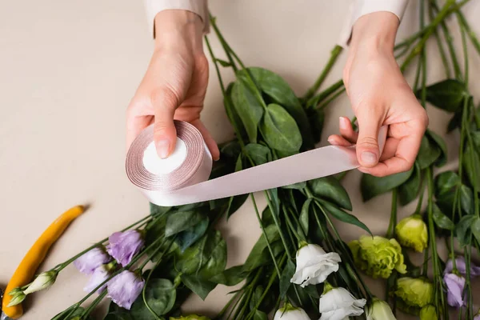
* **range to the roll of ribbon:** 52.3 cm
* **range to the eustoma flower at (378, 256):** 58.0 cm
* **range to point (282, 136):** 61.1 cm
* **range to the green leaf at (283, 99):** 65.7 cm
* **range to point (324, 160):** 55.7 cm
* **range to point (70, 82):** 74.8 cm
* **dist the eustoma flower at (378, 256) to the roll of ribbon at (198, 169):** 21.3 cm
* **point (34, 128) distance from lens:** 71.5 cm
